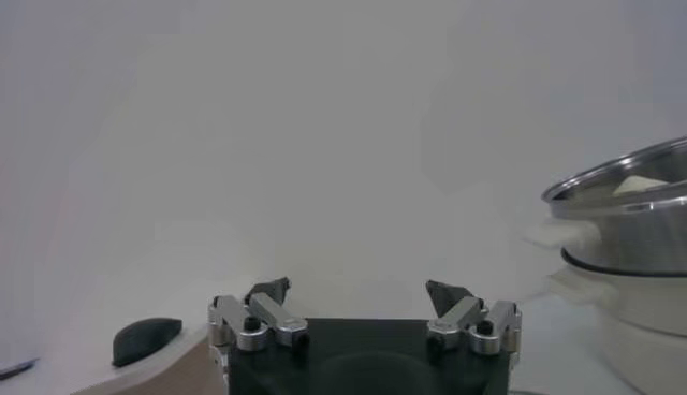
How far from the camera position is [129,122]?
670mm

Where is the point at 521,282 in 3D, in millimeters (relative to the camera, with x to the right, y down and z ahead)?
(333, 159, 665)

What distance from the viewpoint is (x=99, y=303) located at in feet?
2.410

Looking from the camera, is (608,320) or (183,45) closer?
(608,320)

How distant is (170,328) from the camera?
0.493 meters

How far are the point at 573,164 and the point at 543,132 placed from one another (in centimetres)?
8.1

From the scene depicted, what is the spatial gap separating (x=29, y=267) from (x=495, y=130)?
0.977m

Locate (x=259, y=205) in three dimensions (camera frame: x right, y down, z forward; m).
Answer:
(-0.165, 0.013, 0.679)

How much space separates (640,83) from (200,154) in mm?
805

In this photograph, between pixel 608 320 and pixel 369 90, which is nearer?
pixel 608 320

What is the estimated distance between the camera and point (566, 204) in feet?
1.176

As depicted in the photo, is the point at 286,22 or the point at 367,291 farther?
the point at 367,291

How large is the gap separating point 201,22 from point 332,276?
1.730 ft

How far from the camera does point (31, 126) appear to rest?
2.226ft

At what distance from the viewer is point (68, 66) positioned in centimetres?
65.7

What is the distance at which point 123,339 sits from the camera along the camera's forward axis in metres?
0.449

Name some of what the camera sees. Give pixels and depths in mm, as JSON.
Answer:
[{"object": "mouse", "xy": [147, 339], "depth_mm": 459}]

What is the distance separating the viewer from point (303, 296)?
698 millimetres
